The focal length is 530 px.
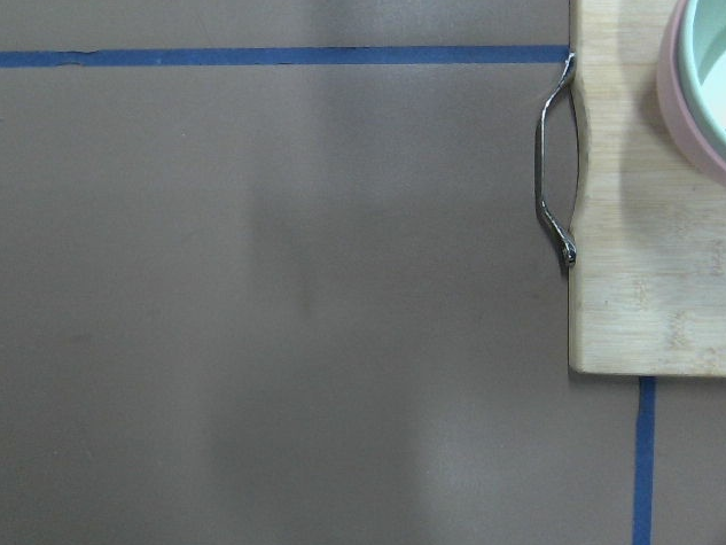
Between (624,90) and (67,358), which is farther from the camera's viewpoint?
(67,358)

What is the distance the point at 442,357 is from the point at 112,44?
0.909ft

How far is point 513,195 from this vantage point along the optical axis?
305 mm

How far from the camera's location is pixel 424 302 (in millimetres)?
309

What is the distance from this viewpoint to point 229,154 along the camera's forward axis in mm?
319

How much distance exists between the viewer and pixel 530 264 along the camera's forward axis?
0.997ft

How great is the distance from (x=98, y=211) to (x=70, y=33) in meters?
0.11

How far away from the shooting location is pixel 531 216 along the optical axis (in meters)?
0.30

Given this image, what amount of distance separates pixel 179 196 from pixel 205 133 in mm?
41

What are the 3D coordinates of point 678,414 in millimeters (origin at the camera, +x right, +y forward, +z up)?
(177, 296, -80)

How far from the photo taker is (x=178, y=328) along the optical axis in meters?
0.32

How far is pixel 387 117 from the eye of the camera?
1.022 feet

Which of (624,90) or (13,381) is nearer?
(624,90)

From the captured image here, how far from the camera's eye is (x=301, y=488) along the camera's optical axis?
31.4 cm

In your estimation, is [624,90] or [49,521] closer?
[624,90]

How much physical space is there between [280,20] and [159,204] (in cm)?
13.3

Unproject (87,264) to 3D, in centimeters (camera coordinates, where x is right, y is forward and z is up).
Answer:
(-17.0, 32.6, 0.5)
